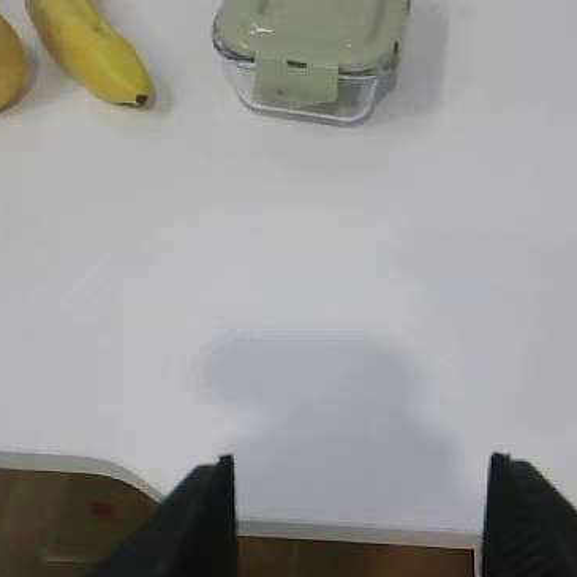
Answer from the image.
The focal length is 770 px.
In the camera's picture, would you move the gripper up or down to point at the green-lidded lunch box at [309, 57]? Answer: Up.
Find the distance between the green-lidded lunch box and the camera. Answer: 41.5cm.
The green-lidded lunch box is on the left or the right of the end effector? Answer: Left.
